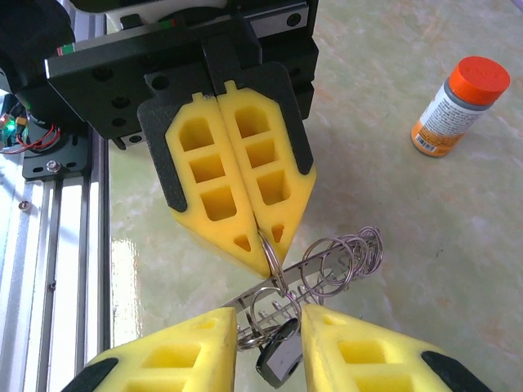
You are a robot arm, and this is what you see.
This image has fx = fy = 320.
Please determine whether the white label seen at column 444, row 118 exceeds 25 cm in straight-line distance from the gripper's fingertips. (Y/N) Y.
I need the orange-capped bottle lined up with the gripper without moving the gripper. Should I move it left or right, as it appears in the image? Left.
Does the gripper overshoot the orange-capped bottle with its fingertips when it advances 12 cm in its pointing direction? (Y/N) N.
